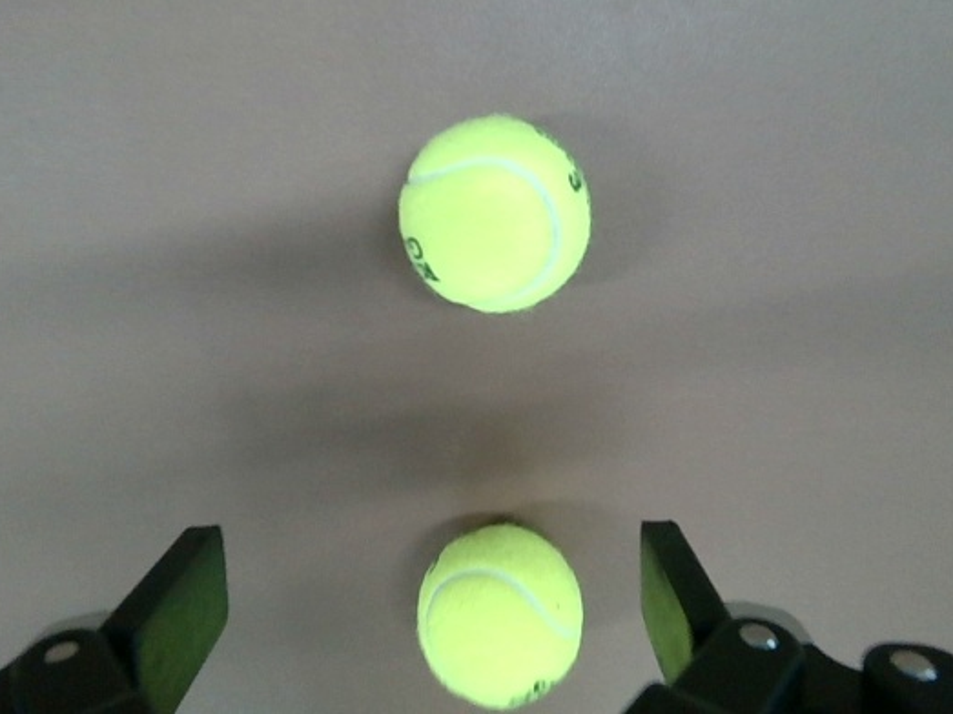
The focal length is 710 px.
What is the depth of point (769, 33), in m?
0.260
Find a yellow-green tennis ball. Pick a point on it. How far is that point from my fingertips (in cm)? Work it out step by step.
Where the fingertips would meet: pixel (433, 536), depth ≈ 16.4 cm
Yellow-green tennis ball: pixel (494, 203), depth ≈ 22.3 cm
Ahead = object depth - fingertip depth = 22.3 - 16.4 = 5.9 cm
Right of the fingertips ≈ 1.5 cm
Down from the fingertips ≈ -8.4 cm
Total distance = √(ahead² + right² + down²) = √(5.9² + 1.5² + (-8.4)²) = 10.4 cm
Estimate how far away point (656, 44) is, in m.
0.263
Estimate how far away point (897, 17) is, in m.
0.257
